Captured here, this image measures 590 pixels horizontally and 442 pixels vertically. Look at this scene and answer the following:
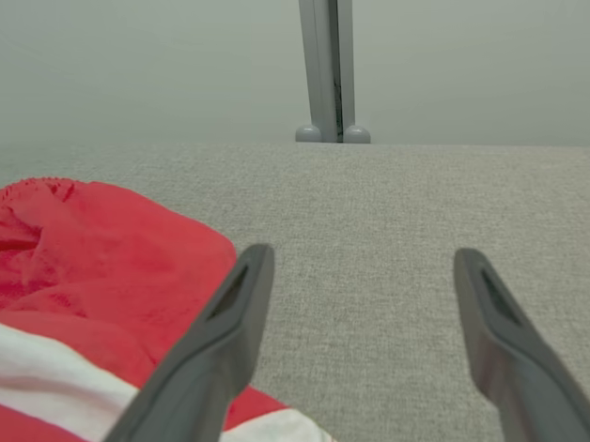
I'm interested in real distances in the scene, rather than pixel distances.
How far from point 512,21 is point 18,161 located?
530 millimetres

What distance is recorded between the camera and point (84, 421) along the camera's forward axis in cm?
14.2

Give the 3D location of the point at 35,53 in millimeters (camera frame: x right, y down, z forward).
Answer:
(-360, -236, 702)

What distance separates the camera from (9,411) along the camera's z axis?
143mm

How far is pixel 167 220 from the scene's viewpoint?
0.24 m

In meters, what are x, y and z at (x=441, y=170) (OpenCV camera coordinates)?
(0.104, -0.037, 0.318)

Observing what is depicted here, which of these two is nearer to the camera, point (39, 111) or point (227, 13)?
point (227, 13)

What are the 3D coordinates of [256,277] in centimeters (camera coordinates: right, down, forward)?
(-0.8, 1.1, 9.5)

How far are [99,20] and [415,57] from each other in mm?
418

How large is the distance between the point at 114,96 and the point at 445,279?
63.2 cm

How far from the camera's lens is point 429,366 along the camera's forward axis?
179 mm

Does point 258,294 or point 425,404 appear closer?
point 258,294

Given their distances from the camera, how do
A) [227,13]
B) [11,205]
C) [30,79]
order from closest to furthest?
[11,205] → [227,13] → [30,79]

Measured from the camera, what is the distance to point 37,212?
23.4 cm

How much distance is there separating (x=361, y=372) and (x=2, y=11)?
729 millimetres

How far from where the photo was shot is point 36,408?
0.14 metres

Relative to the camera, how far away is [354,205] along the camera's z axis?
28.3cm

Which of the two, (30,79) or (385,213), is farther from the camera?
(30,79)

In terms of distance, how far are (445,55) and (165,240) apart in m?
0.48

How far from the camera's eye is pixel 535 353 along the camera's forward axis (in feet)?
0.23

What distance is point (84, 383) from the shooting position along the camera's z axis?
0.14 m

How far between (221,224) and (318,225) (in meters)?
0.06

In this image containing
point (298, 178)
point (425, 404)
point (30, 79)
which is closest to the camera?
point (425, 404)
